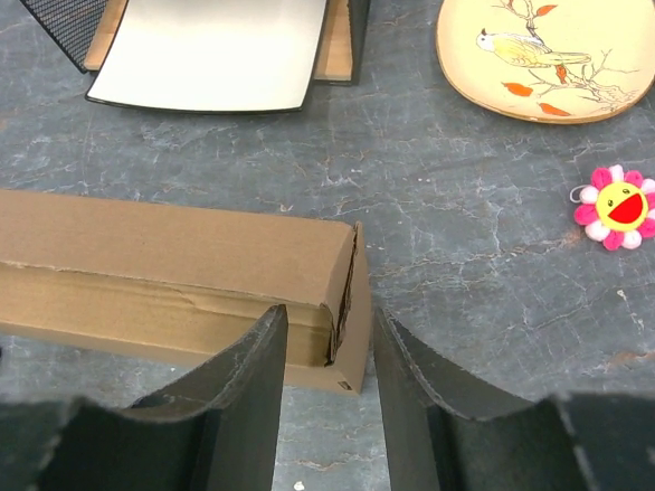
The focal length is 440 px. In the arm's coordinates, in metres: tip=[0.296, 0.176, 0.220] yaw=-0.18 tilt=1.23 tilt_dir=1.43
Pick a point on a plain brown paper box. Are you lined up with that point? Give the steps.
Plain brown paper box: pixel (142, 280)
Going straight down, the gripper lands at: (363, 376)
Offset right in the image ≈ -0.072 m
Offset up in the image ≈ 0.017 m
Image right, in the arm's axes = (cos(yaw), sin(yaw)) = (cos(-0.18), sin(-0.18)) = (0.984, -0.179)
Image up, in the arm's axes = (-sin(yaw), cos(yaw)) = (0.179, 0.984)
Move = offset right · image right + offset up · image up = -0.072 · (0.984, -0.179) + 0.017 · (0.179, 0.984) = (-0.068, 0.030) m
Target = tip + move = (0.296, 0.176) + (-0.068, 0.030) = (0.228, 0.206) m
Length of the move = √((-0.068)² + 0.030²) = 0.074 m
Lined up (within 0.02 m)? 0.074 ≥ 0.02, so no
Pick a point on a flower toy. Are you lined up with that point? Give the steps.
Flower toy: pixel (619, 213)
Going straight down, the gripper lands at: (363, 376)
Offset right in the image ≈ 0.206 m
Offset up in the image ≈ 0.118 m
Image right, in the arm's axes = (cos(yaw), sin(yaw)) = (cos(-0.18), sin(-0.18)) = (0.984, -0.179)
Image up, in the arm's axes = (-sin(yaw), cos(yaw)) = (0.179, 0.984)
Move = offset right · image right + offset up · image up = 0.206 · (0.984, -0.179) + 0.118 · (0.179, 0.984) = (0.224, 0.079) m
Target = tip + move = (0.296, 0.176) + (0.224, 0.079) = (0.520, 0.255) m
Length of the move = √(0.224² + 0.079²) = 0.238 m
Lined up (within 0.02 m)? 0.238 ≥ 0.02, so no
